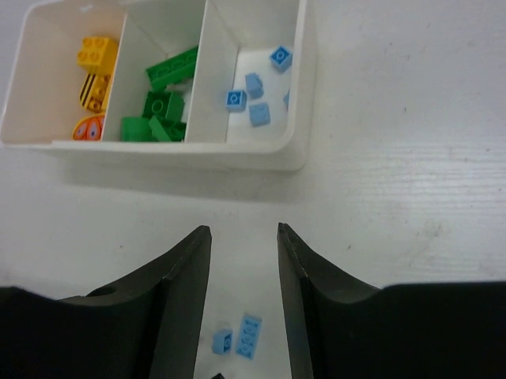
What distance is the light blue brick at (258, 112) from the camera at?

11.0 in

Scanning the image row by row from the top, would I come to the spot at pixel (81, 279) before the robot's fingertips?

no

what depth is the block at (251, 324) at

10.2 in

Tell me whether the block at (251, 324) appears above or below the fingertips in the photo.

below

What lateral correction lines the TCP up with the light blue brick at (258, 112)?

0.4 in to the right

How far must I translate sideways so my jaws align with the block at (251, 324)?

0.1 in to the right

